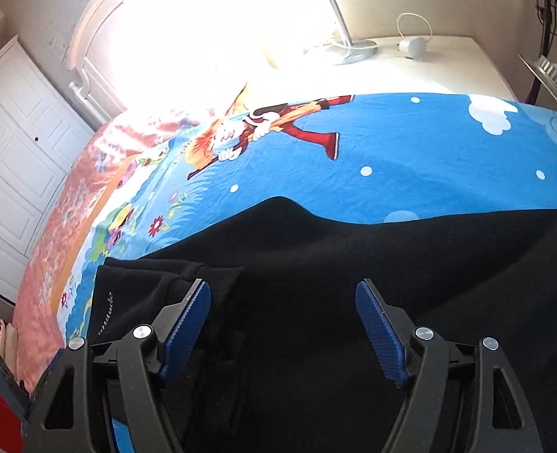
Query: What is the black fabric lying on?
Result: The black fabric is lying on a colourful printed bed sheet.
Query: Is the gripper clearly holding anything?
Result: No, its fingers are open over the black fabric, with nothing clearly gripped.
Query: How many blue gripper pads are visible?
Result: Two blue pads.
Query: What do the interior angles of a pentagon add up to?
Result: The interior angles of a simple pentagon add up to 540 degrees.
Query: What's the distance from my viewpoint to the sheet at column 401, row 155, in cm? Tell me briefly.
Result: In camera coordinates, the sheet at column 401, row 155 has a depth of 22.8cm.
